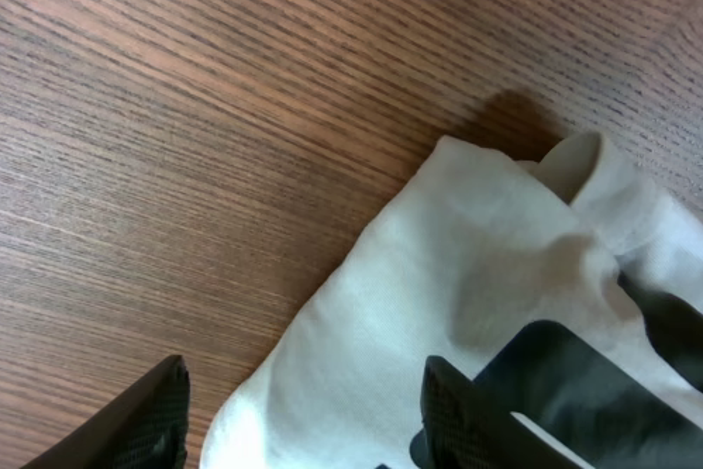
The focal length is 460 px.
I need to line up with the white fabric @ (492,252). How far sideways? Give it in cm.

4.6 cm to the right

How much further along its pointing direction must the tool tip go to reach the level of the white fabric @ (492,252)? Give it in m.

0.027 m

